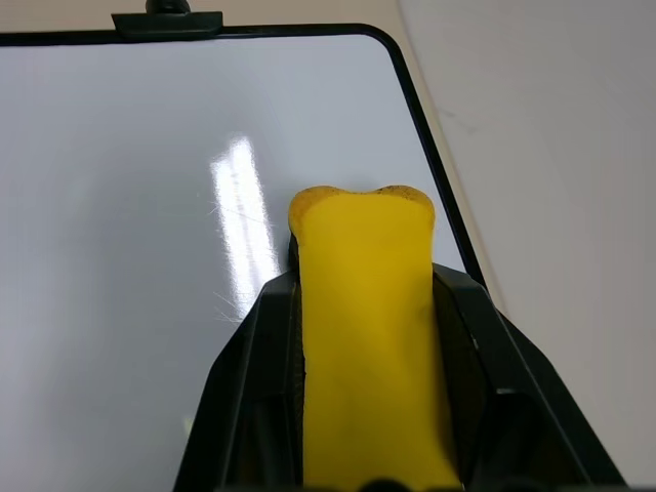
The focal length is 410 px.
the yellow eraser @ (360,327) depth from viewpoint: 8.0 cm
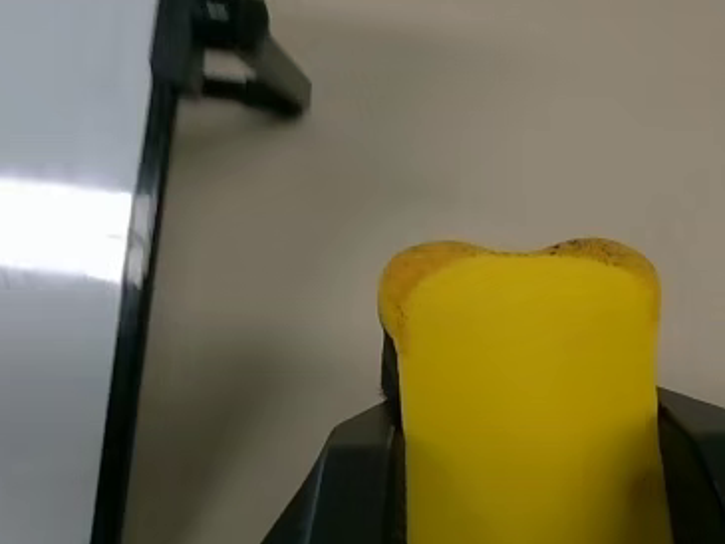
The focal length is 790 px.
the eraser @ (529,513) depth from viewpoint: 7.6 cm
